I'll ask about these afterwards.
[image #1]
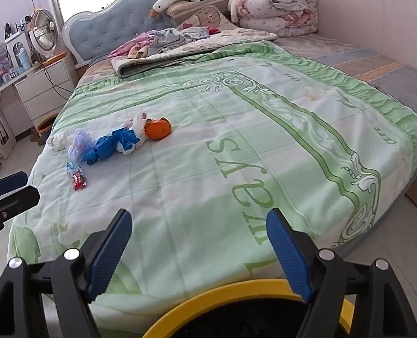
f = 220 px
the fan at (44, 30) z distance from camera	119 cm
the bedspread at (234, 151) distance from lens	37 cm
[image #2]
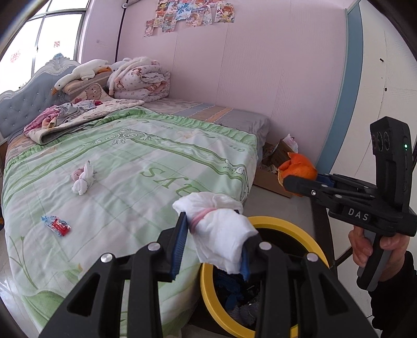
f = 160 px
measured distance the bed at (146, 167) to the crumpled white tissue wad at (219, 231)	39 cm
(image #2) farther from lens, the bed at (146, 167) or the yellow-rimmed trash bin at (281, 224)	the bed
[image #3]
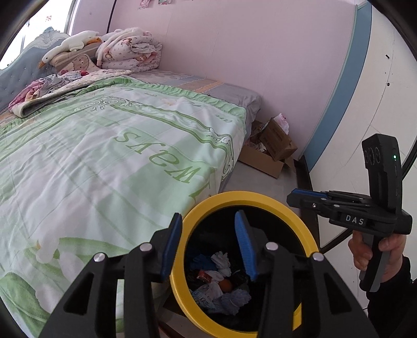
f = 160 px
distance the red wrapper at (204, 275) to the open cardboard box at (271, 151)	121 cm
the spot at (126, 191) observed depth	24 cm
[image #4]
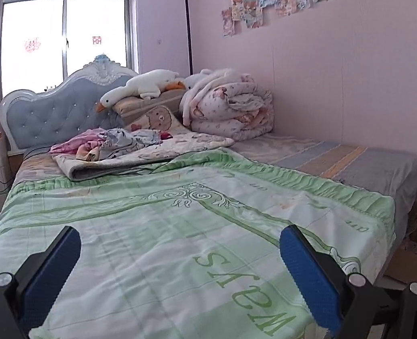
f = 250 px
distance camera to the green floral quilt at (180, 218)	61 cm
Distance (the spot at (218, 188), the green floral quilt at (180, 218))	23 cm
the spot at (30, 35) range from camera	170 cm
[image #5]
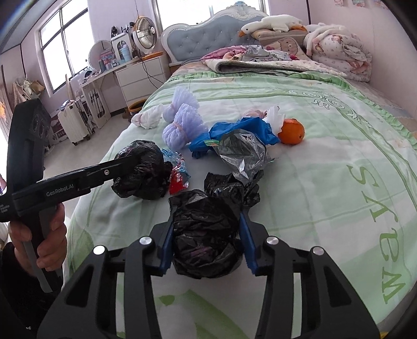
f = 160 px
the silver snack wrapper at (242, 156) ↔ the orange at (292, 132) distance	12 cm
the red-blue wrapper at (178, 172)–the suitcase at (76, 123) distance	228 cm
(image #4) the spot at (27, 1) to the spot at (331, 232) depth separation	105 cm
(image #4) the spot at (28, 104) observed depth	167 cm
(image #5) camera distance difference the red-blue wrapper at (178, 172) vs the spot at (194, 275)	10 cm
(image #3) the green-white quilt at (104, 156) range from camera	27 cm
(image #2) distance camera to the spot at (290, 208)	120 cm
